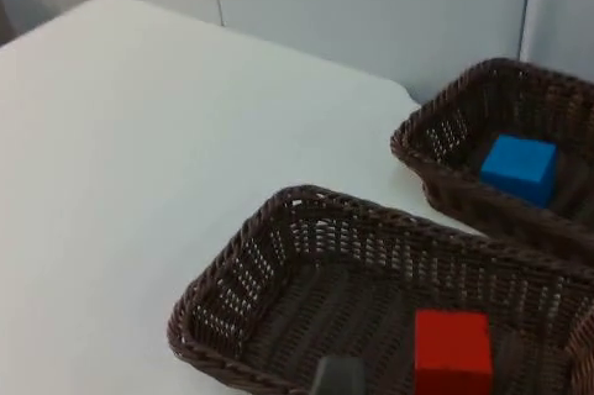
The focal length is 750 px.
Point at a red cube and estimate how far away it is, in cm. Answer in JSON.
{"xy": [453, 361], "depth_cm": 48.4}
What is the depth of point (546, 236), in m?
0.586
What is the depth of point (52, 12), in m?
1.178
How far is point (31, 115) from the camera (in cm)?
83.9
